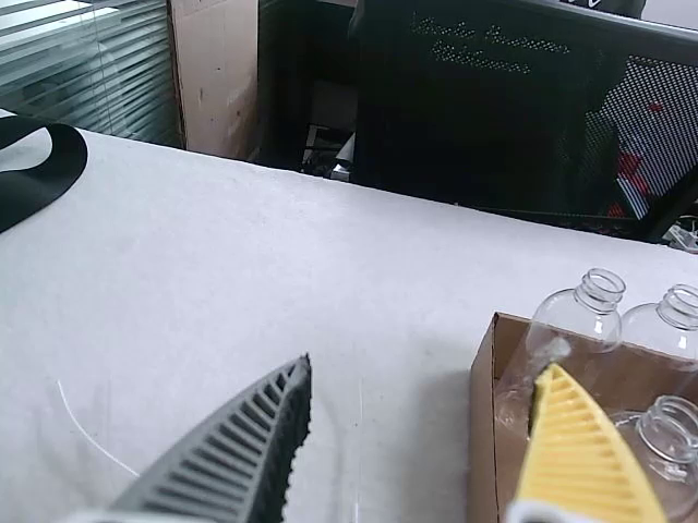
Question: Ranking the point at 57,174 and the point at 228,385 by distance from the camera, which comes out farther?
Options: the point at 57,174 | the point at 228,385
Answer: the point at 57,174

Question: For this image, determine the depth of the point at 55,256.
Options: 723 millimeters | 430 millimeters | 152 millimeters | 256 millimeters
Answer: 430 millimeters

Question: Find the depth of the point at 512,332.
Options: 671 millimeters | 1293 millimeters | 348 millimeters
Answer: 348 millimeters

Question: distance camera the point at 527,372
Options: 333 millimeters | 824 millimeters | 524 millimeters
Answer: 333 millimeters

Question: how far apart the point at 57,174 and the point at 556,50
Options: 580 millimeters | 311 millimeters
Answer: 580 millimeters

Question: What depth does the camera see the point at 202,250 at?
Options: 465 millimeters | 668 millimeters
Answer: 465 millimeters

